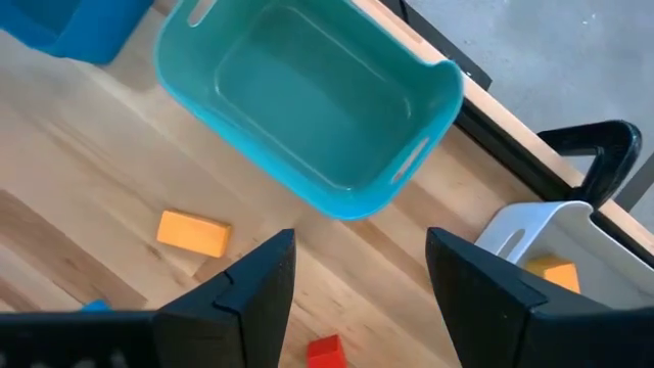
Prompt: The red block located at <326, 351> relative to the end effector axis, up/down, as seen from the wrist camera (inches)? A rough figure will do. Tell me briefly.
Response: Should be 8 inches down.

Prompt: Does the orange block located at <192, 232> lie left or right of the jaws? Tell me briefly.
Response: Left, I think.

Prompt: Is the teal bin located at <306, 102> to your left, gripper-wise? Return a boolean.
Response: True

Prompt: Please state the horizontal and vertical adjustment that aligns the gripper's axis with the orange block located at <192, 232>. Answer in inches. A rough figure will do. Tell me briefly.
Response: Go 6 inches left and 4 inches down.

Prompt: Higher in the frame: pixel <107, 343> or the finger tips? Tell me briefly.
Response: In the frame, the finger tips appear higher than pixel <107, 343>.

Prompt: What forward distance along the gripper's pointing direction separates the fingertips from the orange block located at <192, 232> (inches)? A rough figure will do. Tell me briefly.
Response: Around 7 inches forward.

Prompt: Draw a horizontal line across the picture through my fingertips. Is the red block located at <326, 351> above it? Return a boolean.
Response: False.

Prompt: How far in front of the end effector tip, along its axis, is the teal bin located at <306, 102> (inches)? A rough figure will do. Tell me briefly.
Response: That'd be 9 inches.

